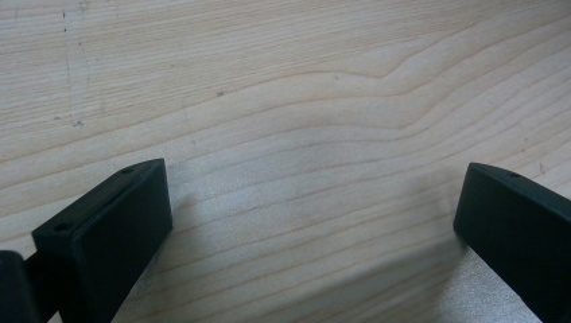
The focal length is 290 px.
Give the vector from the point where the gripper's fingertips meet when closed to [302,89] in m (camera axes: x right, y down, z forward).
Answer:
(-0.003, -0.037, 0.007)

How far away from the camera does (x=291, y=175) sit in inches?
4.14

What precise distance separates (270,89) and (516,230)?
93 mm

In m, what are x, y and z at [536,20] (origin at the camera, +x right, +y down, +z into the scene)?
(0.119, -0.067, 0.138)

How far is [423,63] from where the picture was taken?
0.127 meters

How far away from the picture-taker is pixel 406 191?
103 mm

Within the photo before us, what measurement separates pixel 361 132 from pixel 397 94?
0.081ft

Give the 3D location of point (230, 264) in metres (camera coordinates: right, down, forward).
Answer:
(-0.017, 0.033, 0.093)

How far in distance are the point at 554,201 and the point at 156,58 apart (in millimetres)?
142

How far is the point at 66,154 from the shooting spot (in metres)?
0.108

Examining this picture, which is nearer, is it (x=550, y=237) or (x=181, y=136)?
(x=550, y=237)

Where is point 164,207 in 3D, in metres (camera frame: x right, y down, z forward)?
(-0.034, 0.013, 0.082)

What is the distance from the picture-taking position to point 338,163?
0.352 ft

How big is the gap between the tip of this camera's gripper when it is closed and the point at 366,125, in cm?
3.1

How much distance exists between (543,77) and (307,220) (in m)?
0.120

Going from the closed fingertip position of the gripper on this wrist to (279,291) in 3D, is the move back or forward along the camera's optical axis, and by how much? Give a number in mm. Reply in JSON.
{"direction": "back", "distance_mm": 24}

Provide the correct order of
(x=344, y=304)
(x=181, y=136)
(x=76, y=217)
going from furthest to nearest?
(x=181, y=136), (x=344, y=304), (x=76, y=217)

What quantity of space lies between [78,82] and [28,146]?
0.104 feet

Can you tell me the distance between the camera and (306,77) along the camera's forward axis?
123 millimetres

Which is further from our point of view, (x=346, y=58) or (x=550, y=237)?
(x=346, y=58)

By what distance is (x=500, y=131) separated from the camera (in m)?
0.113

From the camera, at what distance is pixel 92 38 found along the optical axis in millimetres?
132

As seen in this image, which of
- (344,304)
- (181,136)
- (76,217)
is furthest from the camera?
(181,136)

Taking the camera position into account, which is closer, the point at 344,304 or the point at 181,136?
the point at 344,304

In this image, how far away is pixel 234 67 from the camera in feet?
0.411

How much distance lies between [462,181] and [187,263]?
0.324 feet

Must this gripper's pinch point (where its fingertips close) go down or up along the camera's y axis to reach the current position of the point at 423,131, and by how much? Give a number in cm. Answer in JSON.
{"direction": "up", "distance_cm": 1.9}
